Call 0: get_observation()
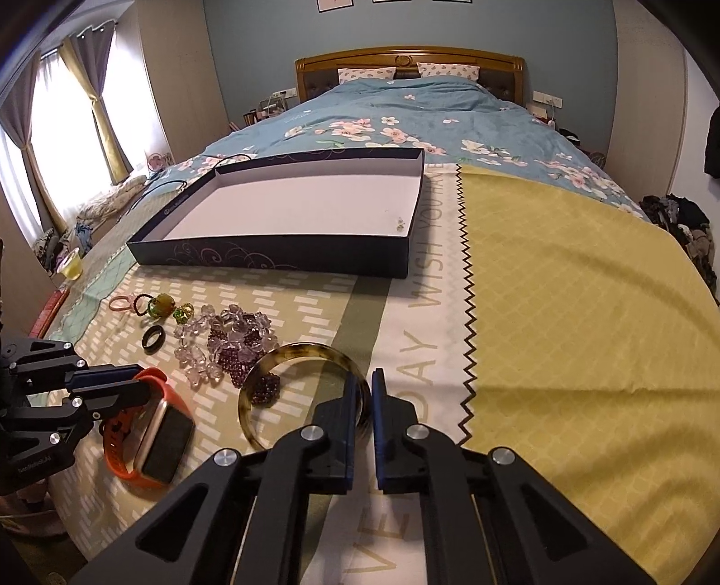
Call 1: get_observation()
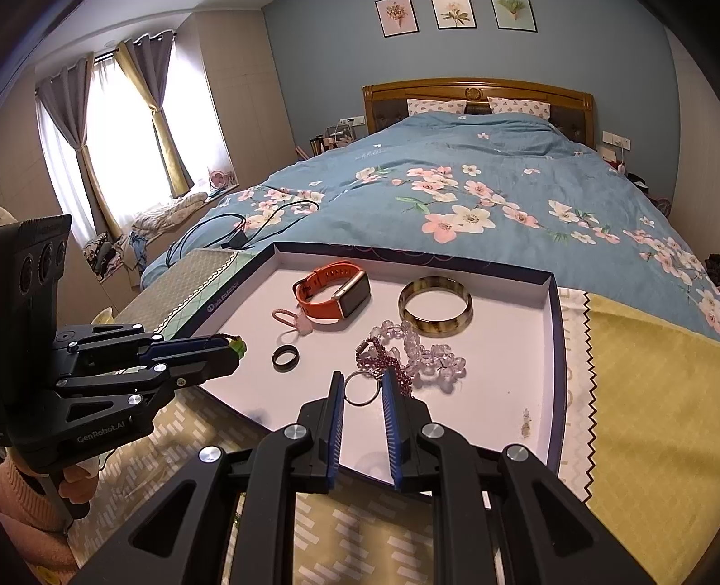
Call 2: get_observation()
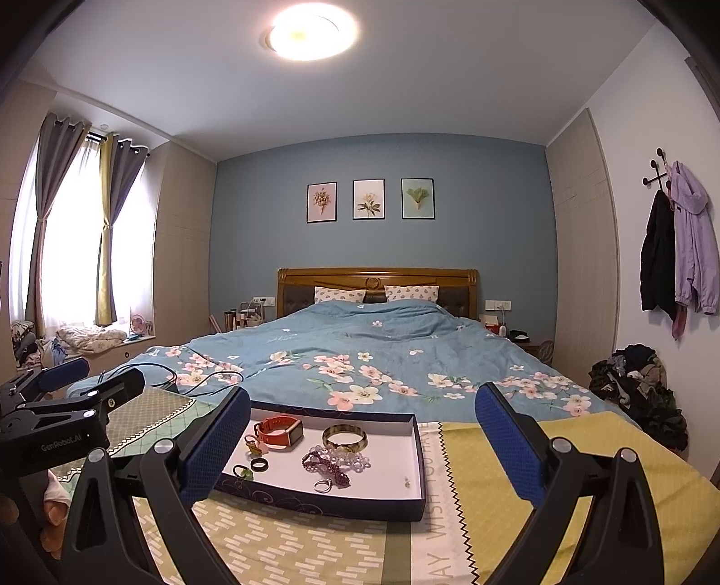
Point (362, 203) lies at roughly 98.9 inches from the camera.
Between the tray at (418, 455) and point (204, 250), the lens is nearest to the tray at (418, 455).
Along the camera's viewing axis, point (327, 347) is 41.6 inches out.
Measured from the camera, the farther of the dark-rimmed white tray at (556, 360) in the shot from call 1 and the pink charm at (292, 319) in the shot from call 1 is the pink charm.
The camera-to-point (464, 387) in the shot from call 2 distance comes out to 31.6 inches.
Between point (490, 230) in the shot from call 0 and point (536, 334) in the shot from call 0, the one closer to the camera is point (536, 334) in the shot from call 0.
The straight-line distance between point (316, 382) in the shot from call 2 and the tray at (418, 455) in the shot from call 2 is 17.9 inches.
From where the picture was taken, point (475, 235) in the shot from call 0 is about 8.0 inches away.
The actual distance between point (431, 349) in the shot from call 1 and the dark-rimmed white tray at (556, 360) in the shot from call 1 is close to 3.6 inches.
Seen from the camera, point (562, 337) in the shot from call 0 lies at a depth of 5.1 inches.
